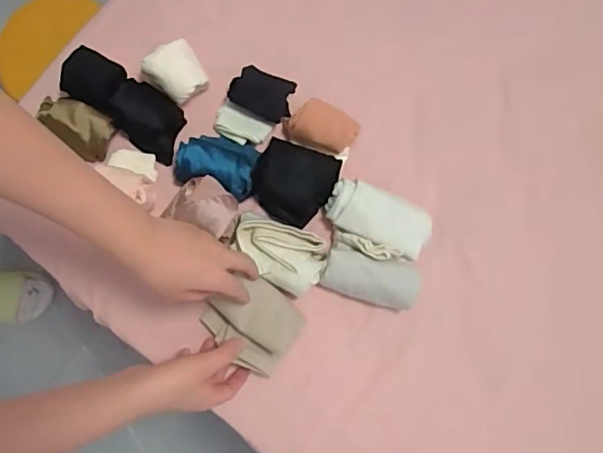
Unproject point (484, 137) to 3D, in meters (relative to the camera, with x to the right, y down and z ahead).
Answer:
(0.247, -0.128, 0.758)

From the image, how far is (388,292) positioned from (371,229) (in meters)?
0.067

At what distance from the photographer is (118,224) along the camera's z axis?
0.378 meters

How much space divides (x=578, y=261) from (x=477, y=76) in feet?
0.955

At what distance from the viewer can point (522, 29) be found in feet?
2.245

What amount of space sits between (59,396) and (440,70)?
0.591m

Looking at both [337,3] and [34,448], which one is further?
[337,3]

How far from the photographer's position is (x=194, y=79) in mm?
563

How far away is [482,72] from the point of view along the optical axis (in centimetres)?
70.6

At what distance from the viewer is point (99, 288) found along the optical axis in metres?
0.559

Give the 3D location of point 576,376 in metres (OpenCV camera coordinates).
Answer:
(0.354, 0.192, 0.783)

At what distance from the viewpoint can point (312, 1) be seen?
665 mm

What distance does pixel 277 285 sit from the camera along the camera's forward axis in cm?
56.7

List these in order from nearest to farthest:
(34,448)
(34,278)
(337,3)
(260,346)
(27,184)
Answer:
(27,184)
(34,448)
(260,346)
(337,3)
(34,278)

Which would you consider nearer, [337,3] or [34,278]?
[337,3]

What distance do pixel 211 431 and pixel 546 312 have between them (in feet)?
2.311

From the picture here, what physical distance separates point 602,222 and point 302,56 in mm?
456

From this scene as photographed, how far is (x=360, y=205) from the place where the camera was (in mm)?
575

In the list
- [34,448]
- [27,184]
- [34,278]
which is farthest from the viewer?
[34,278]

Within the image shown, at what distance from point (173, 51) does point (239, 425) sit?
1.395 feet

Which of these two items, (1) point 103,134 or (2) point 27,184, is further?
(1) point 103,134

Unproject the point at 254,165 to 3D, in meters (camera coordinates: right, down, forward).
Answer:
(-0.056, -0.071, 0.586)

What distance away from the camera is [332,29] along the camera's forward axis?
67.8 cm
